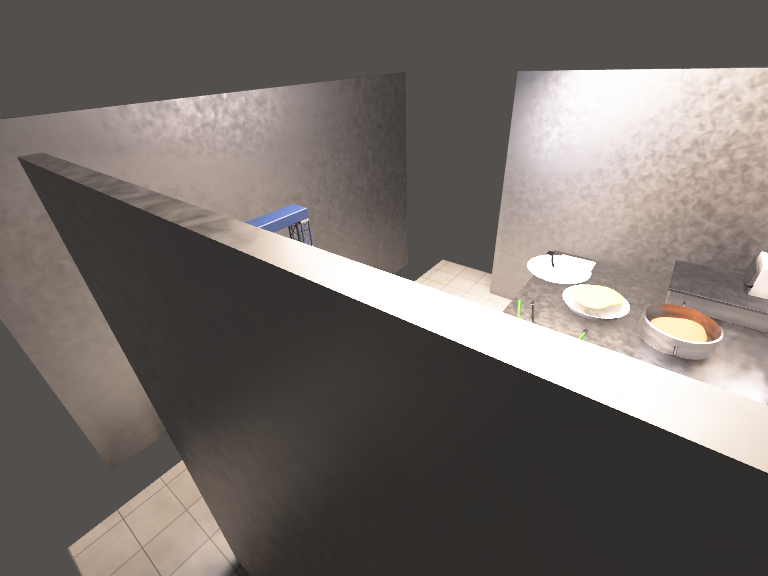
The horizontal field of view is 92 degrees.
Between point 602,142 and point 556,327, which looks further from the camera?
point 602,142

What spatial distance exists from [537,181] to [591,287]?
138.1 centimetres

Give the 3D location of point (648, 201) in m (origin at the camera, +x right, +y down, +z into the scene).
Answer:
(2.324, -0.760, 3.302)

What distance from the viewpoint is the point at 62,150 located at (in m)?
2.122

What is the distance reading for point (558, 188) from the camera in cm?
371.3

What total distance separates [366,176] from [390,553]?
3.986m

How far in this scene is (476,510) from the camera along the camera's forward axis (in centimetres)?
40.7

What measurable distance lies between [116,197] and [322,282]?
0.541m

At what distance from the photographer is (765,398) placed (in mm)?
2130

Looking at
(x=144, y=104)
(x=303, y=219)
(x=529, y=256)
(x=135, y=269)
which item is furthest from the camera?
(x=529, y=256)

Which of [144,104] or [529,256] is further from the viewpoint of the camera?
[529,256]

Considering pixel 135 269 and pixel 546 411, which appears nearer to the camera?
pixel 546 411

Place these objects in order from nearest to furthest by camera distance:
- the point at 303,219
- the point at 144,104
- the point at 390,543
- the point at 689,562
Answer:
the point at 689,562
the point at 390,543
the point at 303,219
the point at 144,104

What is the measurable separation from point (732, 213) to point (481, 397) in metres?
3.851

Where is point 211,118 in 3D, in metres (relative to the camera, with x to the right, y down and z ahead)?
(-1.245, -1.223, 2.711)

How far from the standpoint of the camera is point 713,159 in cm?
291.9

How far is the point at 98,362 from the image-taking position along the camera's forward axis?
2602 millimetres

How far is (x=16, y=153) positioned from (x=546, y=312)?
3.439m

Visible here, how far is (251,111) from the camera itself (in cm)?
293.4

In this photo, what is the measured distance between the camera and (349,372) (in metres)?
0.443

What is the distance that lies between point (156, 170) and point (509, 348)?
9.472 ft

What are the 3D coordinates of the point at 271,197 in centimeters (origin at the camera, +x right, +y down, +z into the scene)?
(-99.3, -79.8, 331.6)

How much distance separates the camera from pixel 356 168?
406.1 centimetres
